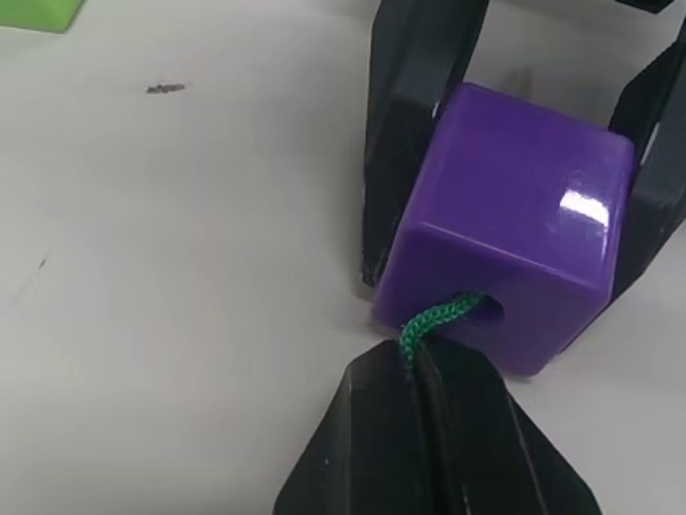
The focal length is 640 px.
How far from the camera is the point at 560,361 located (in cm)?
10.5

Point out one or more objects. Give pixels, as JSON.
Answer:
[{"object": "lace", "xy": [444, 311]}]

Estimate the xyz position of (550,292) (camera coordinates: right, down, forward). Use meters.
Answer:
(0.027, 0.005, 0.083)

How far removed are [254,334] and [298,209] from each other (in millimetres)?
26

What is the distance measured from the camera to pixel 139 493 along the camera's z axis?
8.9 cm

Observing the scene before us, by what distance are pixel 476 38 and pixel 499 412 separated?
0.065 meters

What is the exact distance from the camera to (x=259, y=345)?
103mm

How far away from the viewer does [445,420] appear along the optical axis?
6.7 cm

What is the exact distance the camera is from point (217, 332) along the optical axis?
10.4 cm

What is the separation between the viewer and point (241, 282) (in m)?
0.109

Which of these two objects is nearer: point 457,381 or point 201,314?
point 457,381

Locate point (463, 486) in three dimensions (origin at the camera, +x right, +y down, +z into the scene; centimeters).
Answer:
(1.2, 2.2, 6.0)

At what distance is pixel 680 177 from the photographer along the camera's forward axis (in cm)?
9.0

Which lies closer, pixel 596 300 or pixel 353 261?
pixel 596 300

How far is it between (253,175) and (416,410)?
64 millimetres

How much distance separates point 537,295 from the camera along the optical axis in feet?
0.278

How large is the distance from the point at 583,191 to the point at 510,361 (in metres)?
0.028
